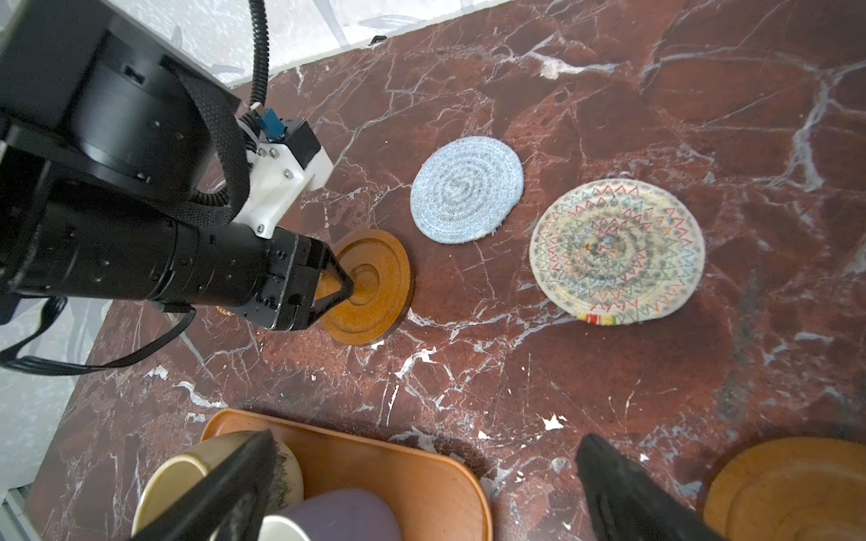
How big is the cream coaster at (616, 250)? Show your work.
Actual size ≈ 10.3 cm
Opposite edges: (603, 179), (629, 323)
Size in the image = √((629 − 603)² + (323 − 179)²) = 146 px
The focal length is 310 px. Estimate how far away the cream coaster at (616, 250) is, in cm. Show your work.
Depth = focal length × actual size ÷ size in the image = 310 × 10.3 ÷ 146 = 21.9 cm
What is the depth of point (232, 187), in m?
0.16
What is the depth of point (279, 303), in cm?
20.9
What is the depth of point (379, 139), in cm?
36.3
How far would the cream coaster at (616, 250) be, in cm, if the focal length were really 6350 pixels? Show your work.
Depth = focal length × actual size ÷ size in the image = 6350 × 10.3 ÷ 146 = 448.0 cm
